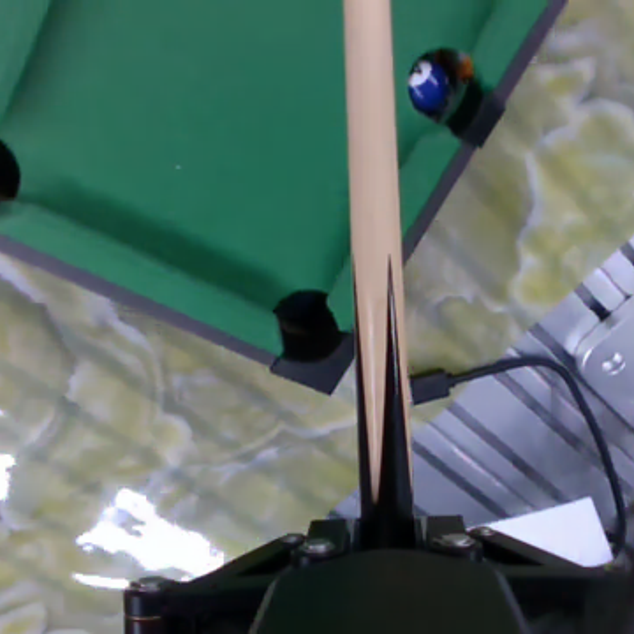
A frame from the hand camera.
To fit around the blue ball, the fingers should spread 0.023m.
Seen from the camera, the blue ball lies at a depth of 0.409m.
